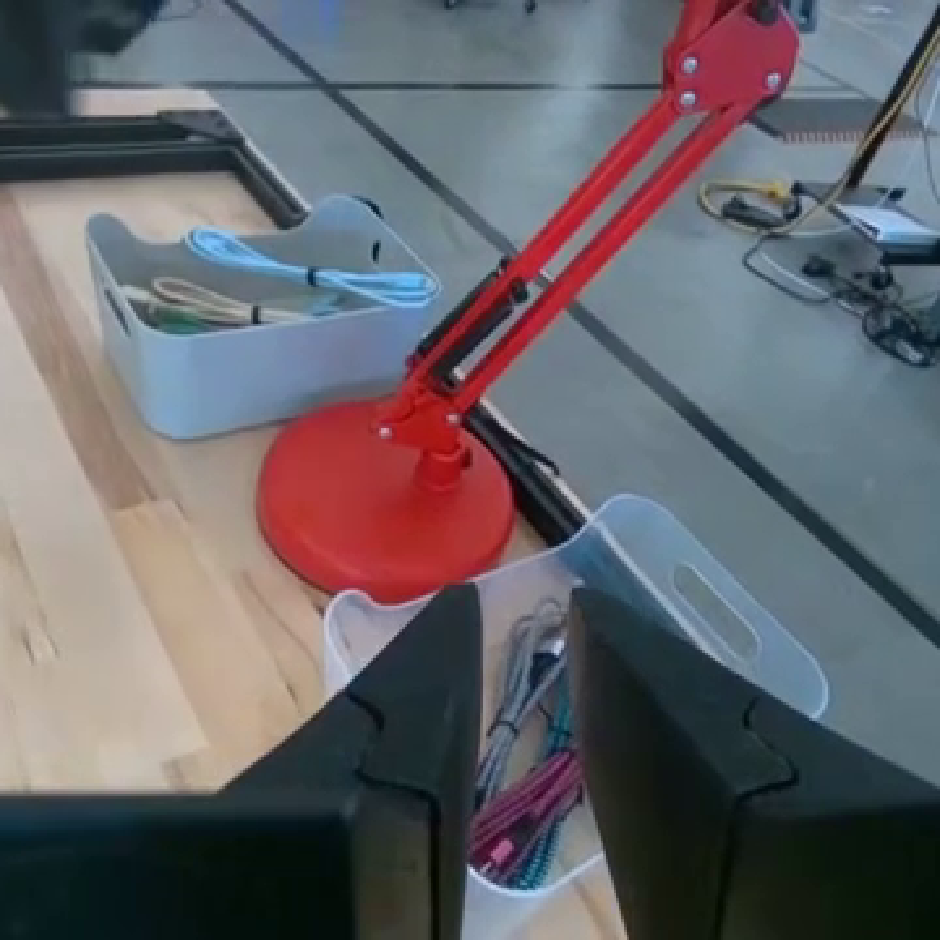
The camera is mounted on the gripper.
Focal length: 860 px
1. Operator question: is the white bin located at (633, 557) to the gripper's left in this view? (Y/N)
N.
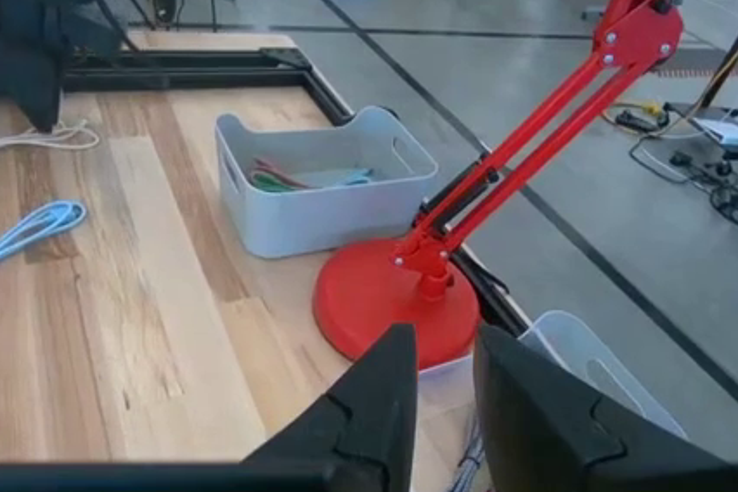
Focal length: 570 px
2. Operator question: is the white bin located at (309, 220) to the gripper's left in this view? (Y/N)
Y.
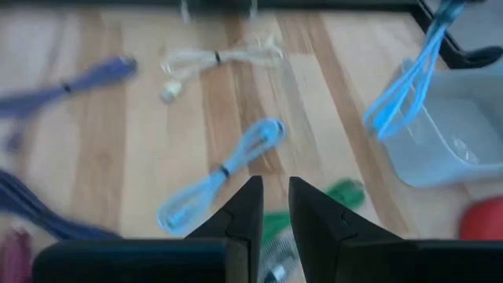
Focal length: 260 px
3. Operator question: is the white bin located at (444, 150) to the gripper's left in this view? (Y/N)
N.
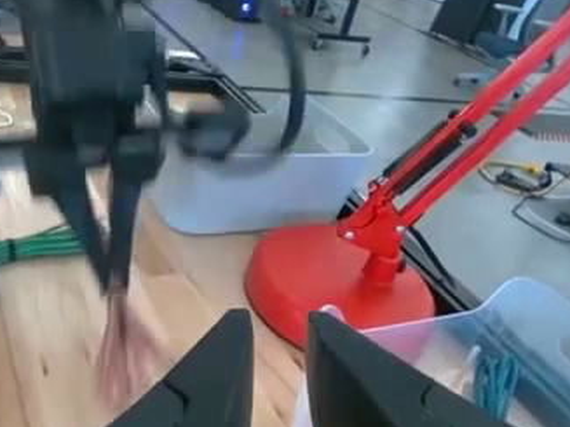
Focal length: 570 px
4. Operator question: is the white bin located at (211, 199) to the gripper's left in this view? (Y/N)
Y.
